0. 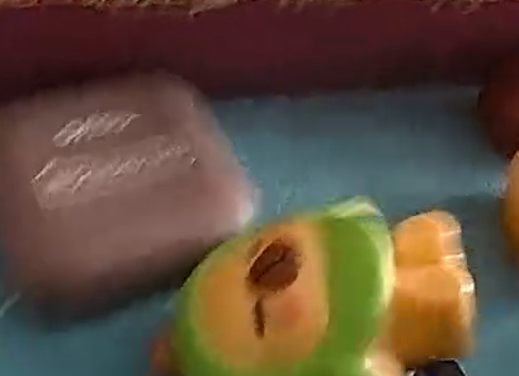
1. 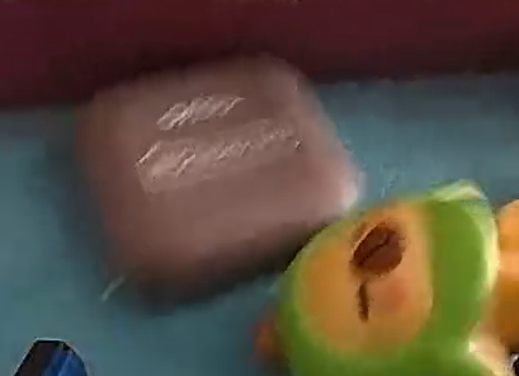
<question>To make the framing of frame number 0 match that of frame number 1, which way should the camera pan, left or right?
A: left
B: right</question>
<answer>A</answer>
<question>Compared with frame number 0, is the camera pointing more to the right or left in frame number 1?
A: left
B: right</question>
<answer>A</answer>
